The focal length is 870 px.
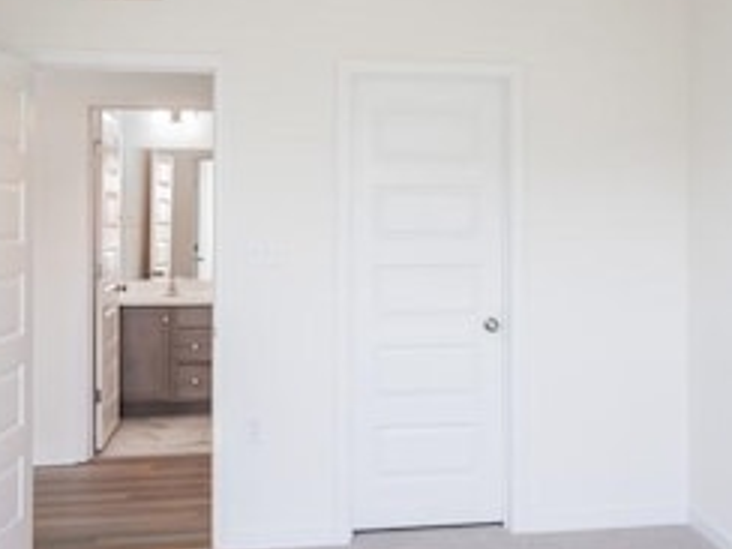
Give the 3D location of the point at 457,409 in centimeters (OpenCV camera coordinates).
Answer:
(43, 60, 399)

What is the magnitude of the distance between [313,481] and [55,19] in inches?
87.6

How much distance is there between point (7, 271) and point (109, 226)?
229 centimetres

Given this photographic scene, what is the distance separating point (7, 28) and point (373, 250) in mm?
1768

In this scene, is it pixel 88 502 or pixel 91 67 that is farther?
pixel 88 502

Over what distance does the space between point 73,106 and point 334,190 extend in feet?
6.24

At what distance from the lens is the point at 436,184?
12.7ft

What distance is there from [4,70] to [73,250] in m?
1.72

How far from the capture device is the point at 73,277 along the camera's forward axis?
4.91 meters

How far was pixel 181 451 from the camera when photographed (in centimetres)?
534

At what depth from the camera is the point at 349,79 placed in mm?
3758

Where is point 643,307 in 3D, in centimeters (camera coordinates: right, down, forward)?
(128, 14, 391)

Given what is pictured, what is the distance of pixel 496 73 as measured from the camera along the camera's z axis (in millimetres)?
3789

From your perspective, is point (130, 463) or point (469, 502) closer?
point (469, 502)

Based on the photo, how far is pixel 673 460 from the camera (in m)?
3.98

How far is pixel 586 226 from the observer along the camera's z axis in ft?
12.7

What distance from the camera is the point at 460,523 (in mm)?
4009

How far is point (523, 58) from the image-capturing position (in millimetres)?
3791

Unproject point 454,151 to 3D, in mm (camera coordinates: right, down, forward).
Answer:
(411, -564, 3882)

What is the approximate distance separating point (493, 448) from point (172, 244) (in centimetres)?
371

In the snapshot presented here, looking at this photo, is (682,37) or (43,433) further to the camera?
(43,433)
